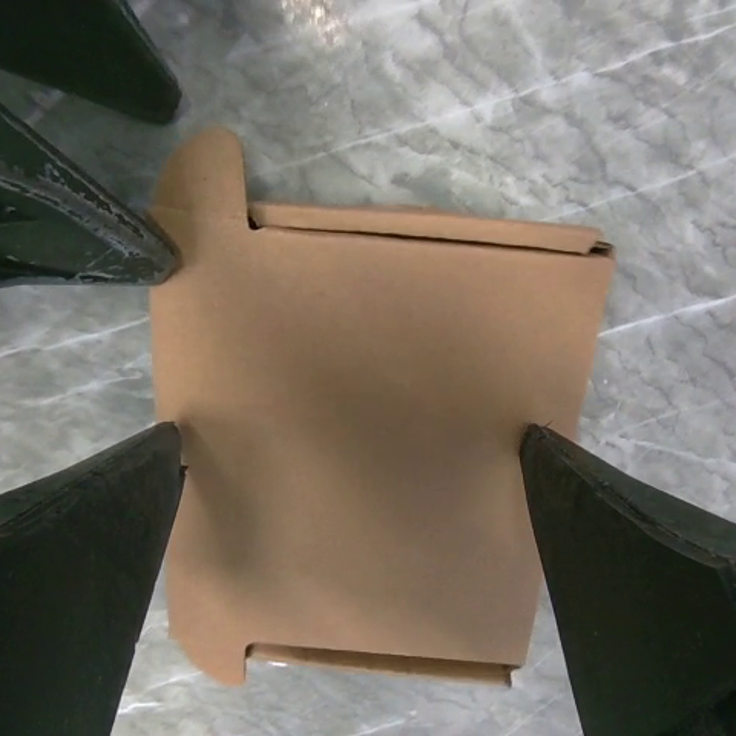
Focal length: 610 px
* **the sharp brown cardboard paper box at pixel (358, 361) fingertip range:** 2cm
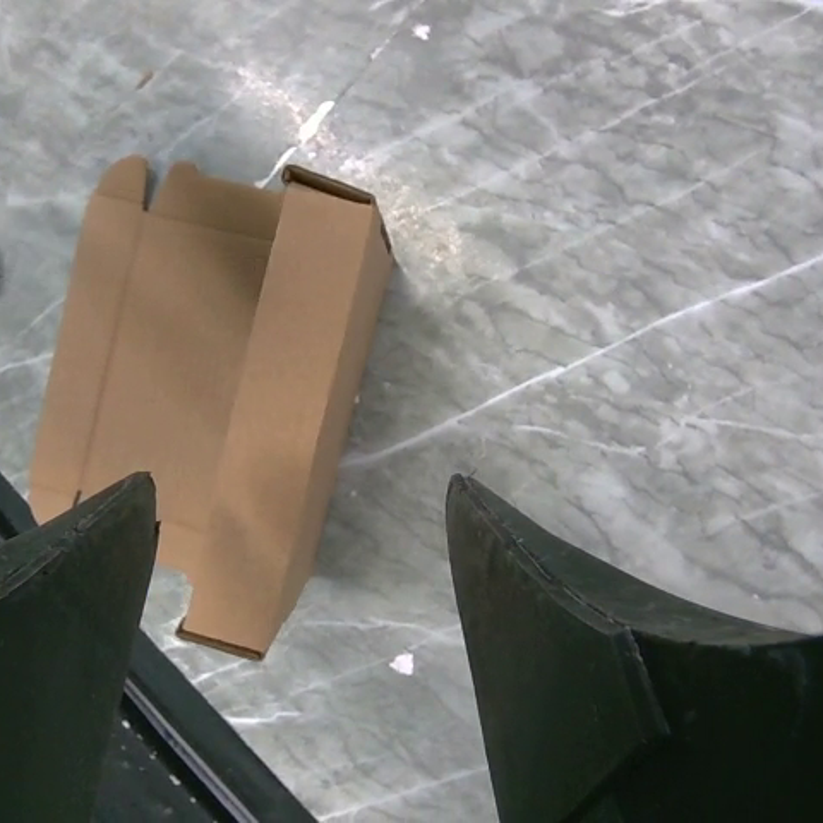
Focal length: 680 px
* **the sharp brown cardboard paper box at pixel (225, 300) fingertip range:** 14cm
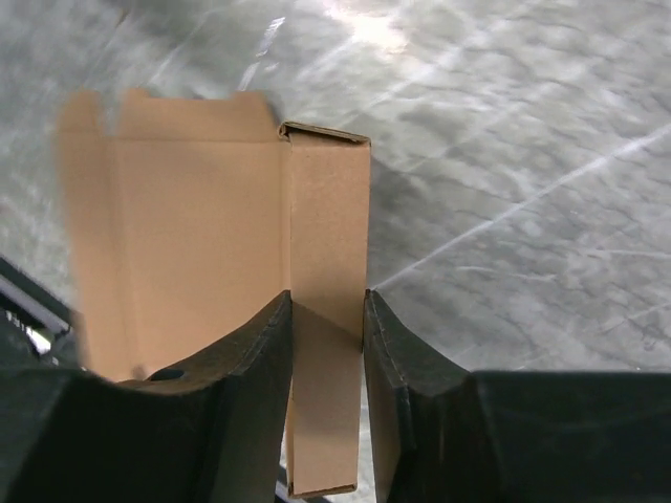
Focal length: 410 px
* **the sharp brown cardboard paper box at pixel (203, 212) fingertip range:** 10cm
